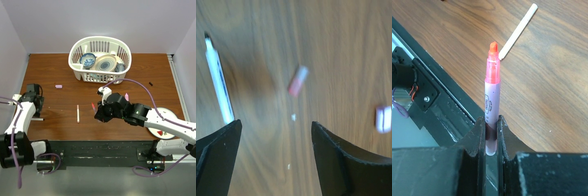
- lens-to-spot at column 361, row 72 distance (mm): 252
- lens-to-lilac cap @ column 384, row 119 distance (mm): 275
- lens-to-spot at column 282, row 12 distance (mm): 189
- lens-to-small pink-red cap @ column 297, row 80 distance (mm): 219
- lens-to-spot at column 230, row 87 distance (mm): 192
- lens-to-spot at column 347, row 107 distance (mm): 262
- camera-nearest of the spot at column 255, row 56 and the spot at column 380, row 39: spot at column 255, row 56
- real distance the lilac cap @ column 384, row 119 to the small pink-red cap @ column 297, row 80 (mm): 168
